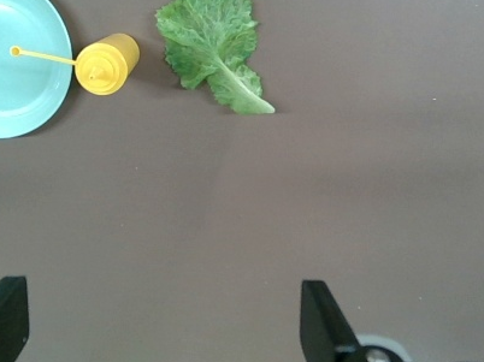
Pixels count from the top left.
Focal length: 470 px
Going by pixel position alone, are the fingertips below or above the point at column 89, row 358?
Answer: Above.
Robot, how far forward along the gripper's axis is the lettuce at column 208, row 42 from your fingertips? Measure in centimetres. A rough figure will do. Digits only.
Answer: 39
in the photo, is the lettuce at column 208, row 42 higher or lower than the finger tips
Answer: Higher.
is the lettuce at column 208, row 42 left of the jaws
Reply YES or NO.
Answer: NO.
